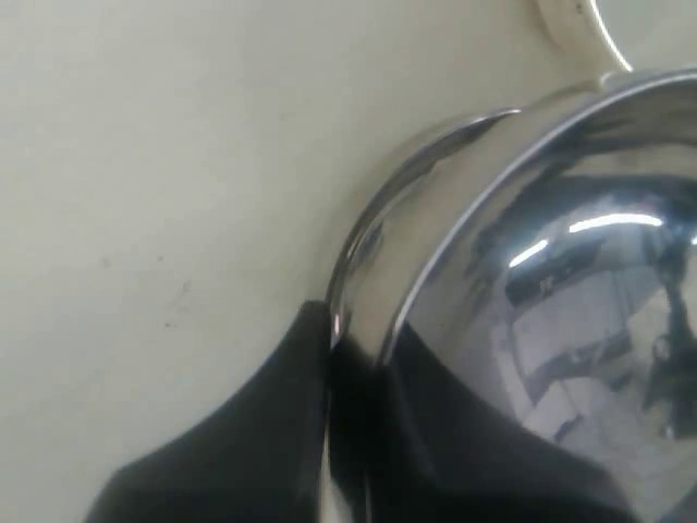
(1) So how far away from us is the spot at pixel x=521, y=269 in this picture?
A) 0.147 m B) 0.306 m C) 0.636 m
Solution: A) 0.147 m
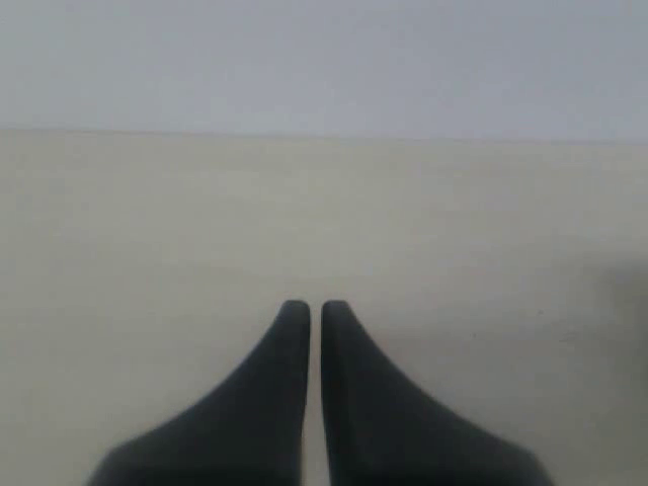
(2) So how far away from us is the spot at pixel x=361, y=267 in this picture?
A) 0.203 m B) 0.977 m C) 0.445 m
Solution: C) 0.445 m
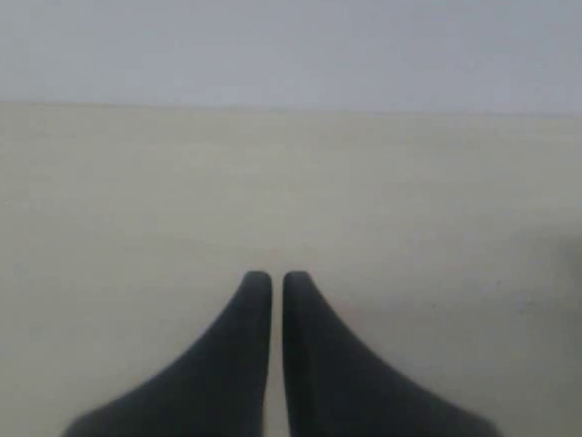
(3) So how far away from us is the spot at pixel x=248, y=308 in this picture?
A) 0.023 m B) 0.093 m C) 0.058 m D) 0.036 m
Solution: B) 0.093 m
